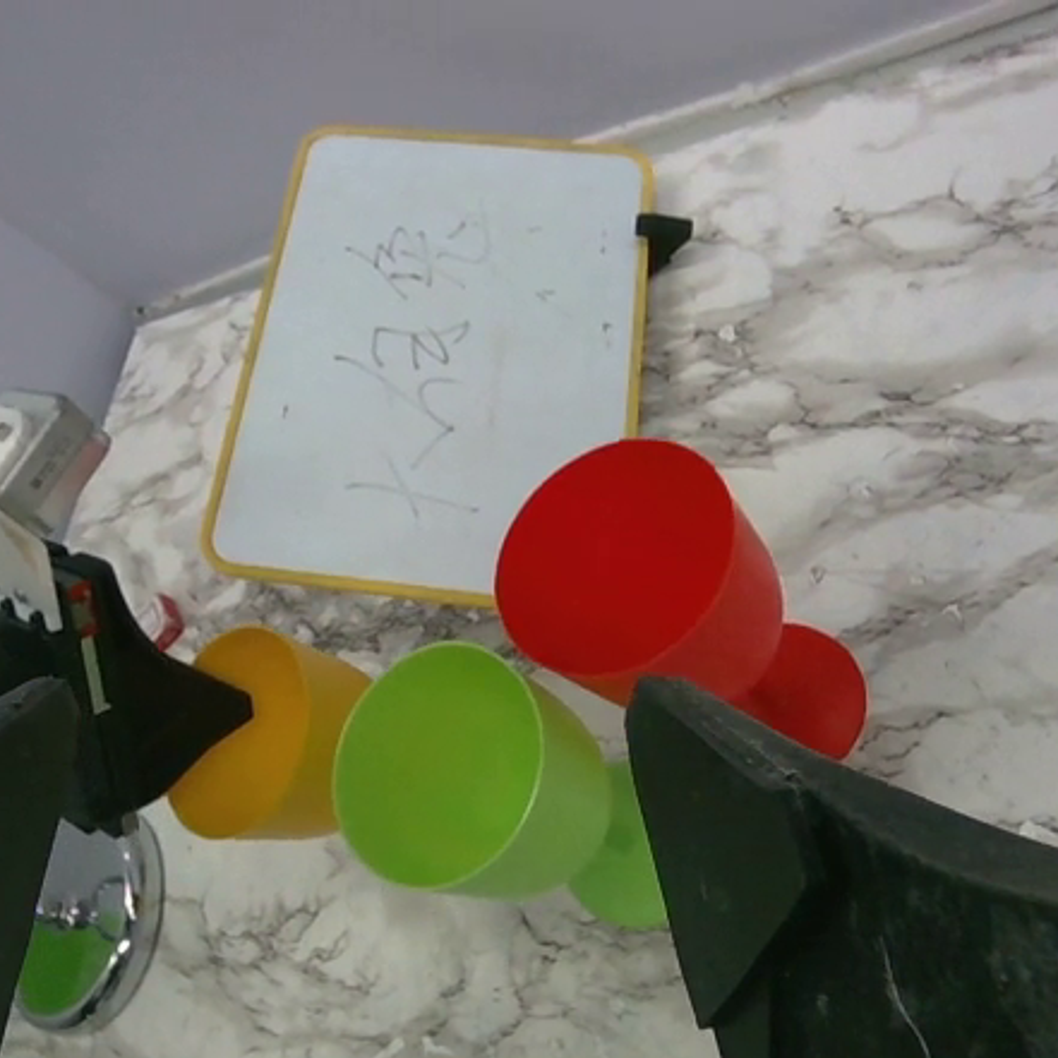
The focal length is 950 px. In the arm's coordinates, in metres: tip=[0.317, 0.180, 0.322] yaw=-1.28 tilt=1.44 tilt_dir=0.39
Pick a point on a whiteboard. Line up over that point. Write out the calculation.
Whiteboard: at (449, 334)
Where the gripper would land: (847, 943)
Gap right in the picture: about -0.109 m
Gap up in the picture: about 0.315 m
Picture right, in the arm's axes = (cos(yaw), sin(yaw)) = (cos(-1.28), sin(-1.28)) = (0.287, -0.958)
Picture up, in the arm's axes = (-sin(yaw), cos(yaw)) = (0.958, 0.287)
Move = gap right * picture right + gap up * picture up = -0.109 * (0.287, -0.958) + 0.315 * (0.958, 0.287) = (0.270, 0.195) m
New position = tip + move = (0.317, 0.180) + (0.270, 0.195) = (0.587, 0.375) m
Distance to move = sqrt(0.270^2 + 0.195^2) = 0.333 m
Lined up before the move (within 0.02 m)? 0.333 >= 0.02, so no
